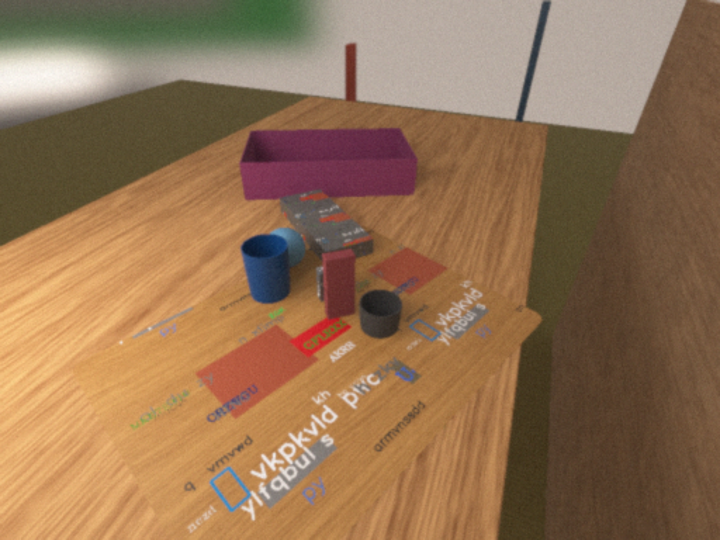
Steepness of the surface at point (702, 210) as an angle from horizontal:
90 degrees
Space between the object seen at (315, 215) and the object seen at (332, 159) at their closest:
0.025 m
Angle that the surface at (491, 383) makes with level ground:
2 degrees
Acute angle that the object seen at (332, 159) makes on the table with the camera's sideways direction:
6 degrees
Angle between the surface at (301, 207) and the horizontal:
0 degrees
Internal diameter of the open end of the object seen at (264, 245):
0.064 m
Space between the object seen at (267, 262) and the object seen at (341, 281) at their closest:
0.068 m
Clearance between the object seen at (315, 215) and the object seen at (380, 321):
0.134 m
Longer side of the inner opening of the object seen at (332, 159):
0.373 m
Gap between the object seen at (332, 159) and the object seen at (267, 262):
0.292 m
